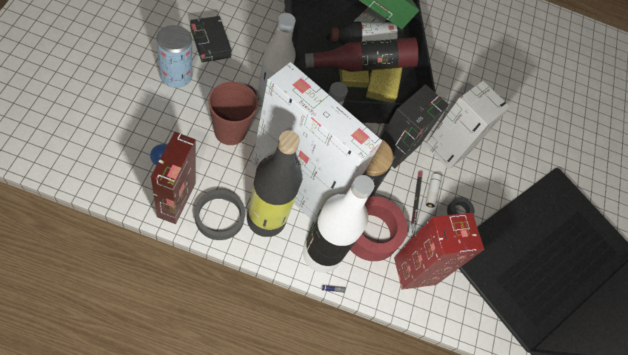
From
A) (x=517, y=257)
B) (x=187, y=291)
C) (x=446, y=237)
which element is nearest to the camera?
(x=446, y=237)

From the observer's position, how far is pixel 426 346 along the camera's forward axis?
1.82m

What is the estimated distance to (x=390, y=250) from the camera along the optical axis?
1054mm

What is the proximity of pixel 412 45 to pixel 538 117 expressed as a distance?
0.37m

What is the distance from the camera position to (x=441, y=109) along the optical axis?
3.542 ft

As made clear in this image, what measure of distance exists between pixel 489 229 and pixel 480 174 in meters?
0.13

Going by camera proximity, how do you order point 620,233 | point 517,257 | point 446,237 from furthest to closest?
point 620,233, point 517,257, point 446,237

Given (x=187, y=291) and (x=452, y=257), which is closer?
(x=452, y=257)

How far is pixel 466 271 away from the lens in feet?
3.62

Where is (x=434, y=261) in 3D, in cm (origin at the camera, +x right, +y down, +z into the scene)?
(19.4, 13.6, 92.7)

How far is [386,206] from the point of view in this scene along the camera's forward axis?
109.2 cm

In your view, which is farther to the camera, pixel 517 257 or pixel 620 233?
pixel 620 233

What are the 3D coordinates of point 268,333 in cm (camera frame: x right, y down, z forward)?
(-13.9, 47.7, 174.7)

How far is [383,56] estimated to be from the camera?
117.4cm

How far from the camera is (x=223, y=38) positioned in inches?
48.12

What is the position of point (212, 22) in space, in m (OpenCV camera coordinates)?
(-0.218, -0.334, 1.237)

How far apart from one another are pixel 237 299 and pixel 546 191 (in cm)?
98.3

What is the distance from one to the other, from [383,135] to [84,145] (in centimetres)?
57.6

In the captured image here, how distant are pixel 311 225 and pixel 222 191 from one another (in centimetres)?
18.1

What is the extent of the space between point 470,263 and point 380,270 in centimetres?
18.1

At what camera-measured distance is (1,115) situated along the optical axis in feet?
3.55

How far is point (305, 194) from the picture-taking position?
3.441ft
